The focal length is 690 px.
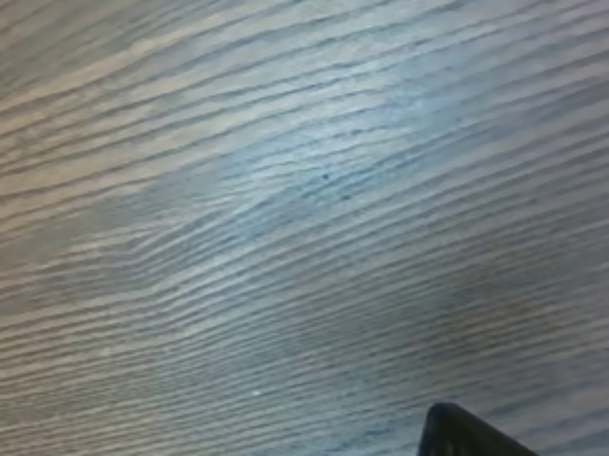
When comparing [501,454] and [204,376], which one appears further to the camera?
[204,376]

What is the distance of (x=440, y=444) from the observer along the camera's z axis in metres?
0.095

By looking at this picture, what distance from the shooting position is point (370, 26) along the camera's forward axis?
250 millimetres

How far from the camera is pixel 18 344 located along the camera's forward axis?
0.903ft

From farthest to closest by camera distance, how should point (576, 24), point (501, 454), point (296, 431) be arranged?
1. point (296, 431)
2. point (576, 24)
3. point (501, 454)

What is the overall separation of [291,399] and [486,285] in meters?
0.080

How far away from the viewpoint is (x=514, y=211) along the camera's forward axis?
0.821 feet

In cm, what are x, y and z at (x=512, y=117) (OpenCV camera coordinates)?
(6.7, -3.7, 24.8)

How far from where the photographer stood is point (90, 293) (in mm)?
270

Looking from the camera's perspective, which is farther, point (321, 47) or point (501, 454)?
point (321, 47)

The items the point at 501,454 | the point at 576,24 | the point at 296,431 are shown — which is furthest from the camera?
the point at 296,431

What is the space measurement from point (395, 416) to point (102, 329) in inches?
4.49

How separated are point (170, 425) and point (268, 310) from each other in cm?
6.1

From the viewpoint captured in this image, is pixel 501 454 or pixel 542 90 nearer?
pixel 501 454

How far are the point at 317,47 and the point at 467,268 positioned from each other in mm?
93

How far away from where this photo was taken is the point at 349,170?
0.255 metres

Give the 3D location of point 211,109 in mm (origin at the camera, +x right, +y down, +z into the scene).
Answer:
(-36, -45, 259)

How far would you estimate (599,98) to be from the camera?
244 mm

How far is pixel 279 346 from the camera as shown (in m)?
0.263

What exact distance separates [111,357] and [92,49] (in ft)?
0.408

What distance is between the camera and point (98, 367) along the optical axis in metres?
0.272

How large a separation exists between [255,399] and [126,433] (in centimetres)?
5.6

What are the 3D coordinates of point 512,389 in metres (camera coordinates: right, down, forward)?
(0.067, 0.053, 0.254)
